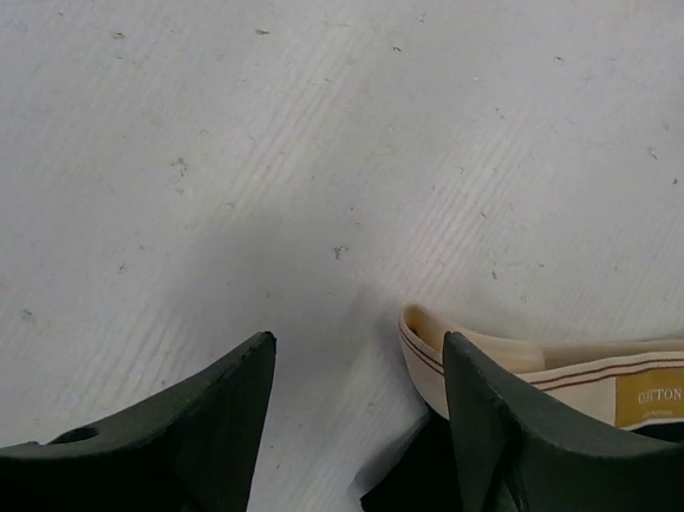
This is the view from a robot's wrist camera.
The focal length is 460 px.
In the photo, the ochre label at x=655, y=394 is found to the right of the gripper.
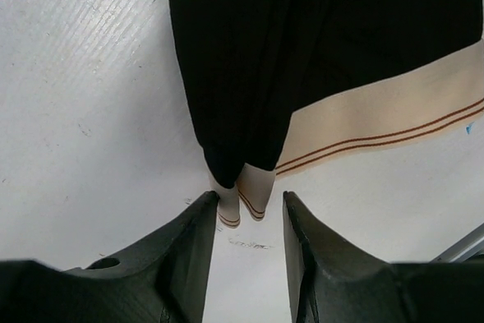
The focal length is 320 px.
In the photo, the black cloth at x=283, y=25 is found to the right of the gripper.
